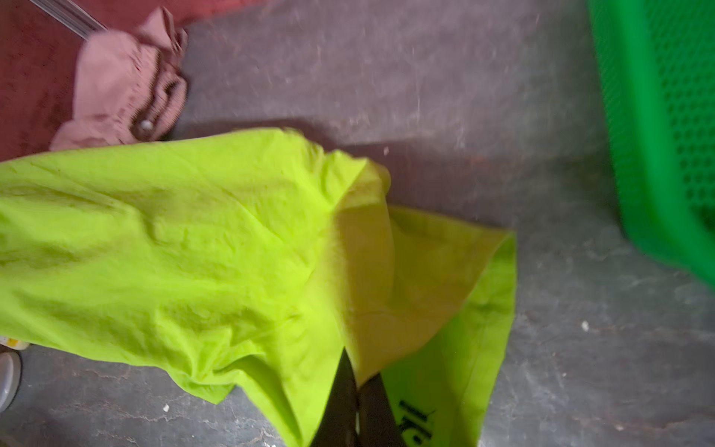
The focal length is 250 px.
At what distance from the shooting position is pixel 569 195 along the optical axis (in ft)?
0.75

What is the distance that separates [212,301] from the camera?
0.29 metres

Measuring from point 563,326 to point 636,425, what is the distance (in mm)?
69

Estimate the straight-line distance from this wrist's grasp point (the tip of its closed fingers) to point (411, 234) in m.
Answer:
0.17

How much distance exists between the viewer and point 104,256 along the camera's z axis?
0.31 m

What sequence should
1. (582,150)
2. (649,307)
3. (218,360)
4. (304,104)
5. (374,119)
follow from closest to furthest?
(649,307), (582,150), (218,360), (374,119), (304,104)

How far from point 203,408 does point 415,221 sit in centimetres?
31.9

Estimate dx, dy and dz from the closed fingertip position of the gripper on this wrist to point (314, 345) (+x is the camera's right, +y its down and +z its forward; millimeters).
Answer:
(-36, 64, 145)

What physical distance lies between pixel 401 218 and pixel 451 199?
5.5 cm

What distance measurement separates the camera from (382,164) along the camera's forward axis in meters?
0.29

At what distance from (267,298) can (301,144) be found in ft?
0.55

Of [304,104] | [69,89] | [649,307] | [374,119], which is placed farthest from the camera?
[69,89]

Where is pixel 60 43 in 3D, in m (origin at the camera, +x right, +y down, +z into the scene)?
(-0.625, -0.347, 0.534)

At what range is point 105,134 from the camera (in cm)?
42.1

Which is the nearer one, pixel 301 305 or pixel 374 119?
pixel 301 305

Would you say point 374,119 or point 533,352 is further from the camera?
point 374,119

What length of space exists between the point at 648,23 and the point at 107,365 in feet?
2.12

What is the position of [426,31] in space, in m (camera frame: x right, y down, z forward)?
(0.093, -0.219, 0.318)

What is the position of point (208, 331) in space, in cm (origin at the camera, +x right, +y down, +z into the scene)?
(-15.9, 11.8, 27.6)

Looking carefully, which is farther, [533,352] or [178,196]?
[178,196]

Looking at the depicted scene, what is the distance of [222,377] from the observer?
0.836ft

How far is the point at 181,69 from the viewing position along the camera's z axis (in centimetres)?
47.2

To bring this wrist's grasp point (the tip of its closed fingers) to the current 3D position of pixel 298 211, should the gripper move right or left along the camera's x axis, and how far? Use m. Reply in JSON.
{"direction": "left", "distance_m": 0.061}

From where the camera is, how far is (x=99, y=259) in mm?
309

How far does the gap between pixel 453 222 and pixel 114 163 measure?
419mm

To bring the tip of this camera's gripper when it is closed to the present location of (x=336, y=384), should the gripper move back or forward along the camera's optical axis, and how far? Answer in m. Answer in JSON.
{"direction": "back", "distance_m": 0.022}

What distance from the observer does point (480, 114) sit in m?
0.27
